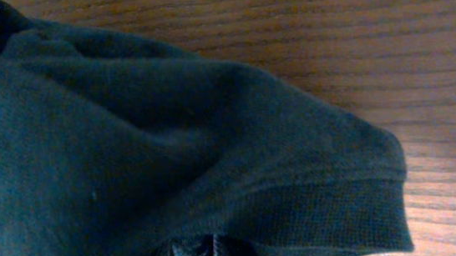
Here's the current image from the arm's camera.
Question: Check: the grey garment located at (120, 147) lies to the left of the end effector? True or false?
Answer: true

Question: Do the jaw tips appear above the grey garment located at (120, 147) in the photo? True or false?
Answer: false

